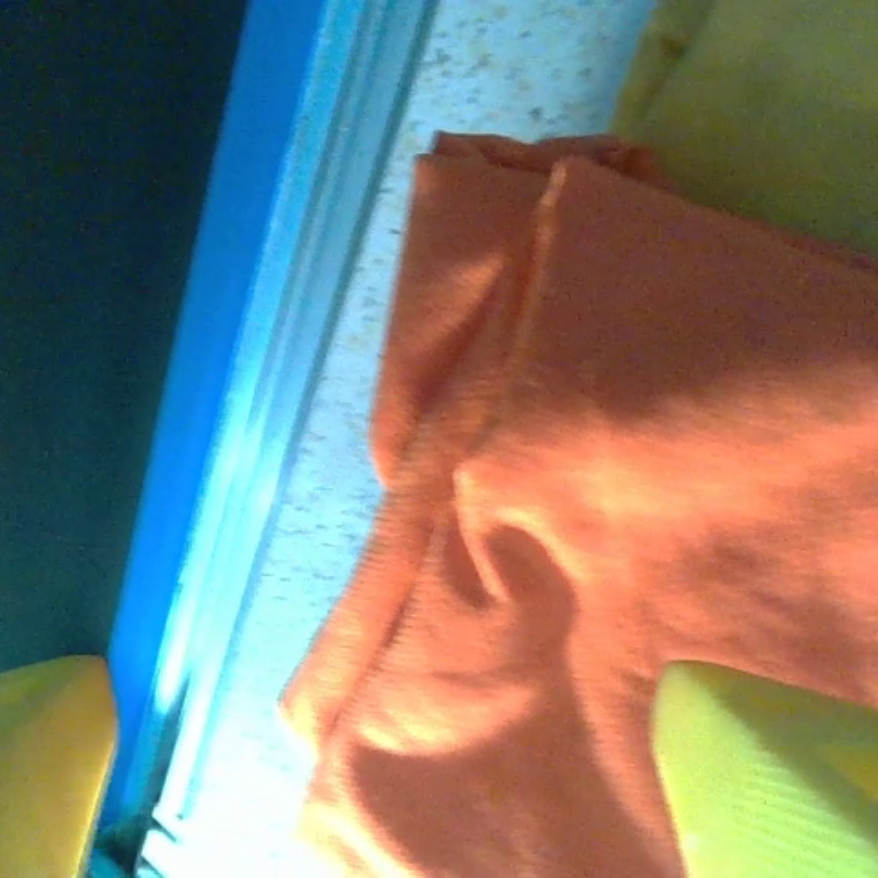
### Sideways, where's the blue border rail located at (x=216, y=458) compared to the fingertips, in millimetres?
left by 61 millimetres

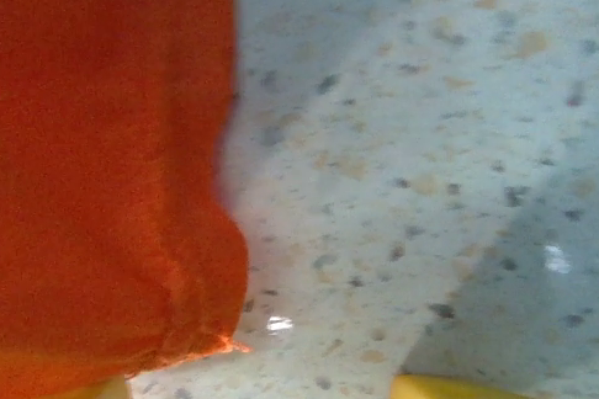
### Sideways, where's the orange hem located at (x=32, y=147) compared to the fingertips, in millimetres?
left by 38 millimetres

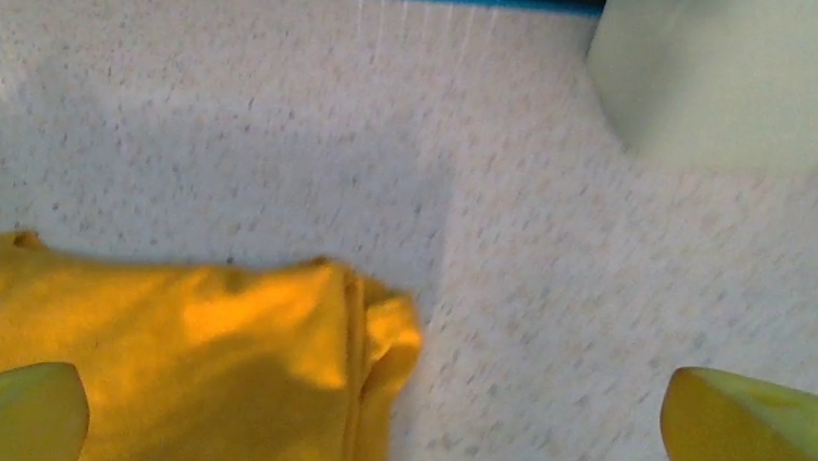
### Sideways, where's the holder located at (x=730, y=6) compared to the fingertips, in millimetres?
right by 157 millimetres

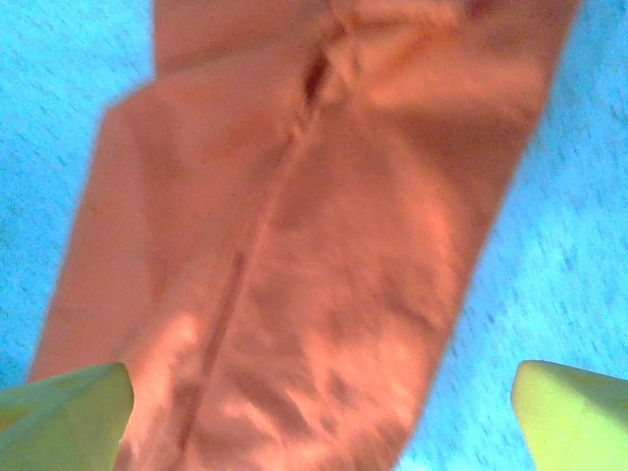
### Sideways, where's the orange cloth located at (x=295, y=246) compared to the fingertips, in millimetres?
left by 12 millimetres

